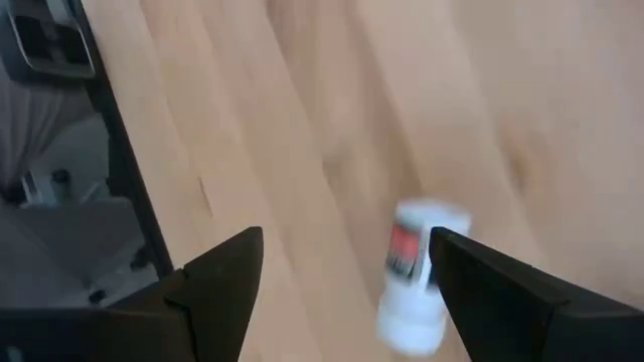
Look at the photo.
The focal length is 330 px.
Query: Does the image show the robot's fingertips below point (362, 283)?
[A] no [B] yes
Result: [A]
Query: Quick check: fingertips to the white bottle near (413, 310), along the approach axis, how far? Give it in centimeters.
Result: 2.3 centimeters
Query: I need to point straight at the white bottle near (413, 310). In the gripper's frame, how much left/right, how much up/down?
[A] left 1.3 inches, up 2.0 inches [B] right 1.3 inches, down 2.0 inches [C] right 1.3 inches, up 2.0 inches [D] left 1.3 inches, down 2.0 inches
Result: [B]
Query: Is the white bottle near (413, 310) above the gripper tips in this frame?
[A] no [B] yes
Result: [A]
